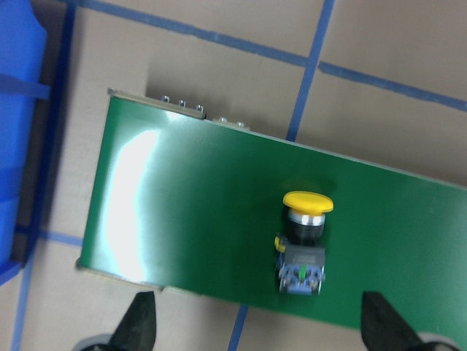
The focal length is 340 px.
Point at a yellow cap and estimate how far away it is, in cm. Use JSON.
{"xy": [311, 204], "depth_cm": 27.8}
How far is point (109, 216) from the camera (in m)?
0.29
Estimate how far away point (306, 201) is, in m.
0.28
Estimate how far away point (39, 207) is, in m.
0.36
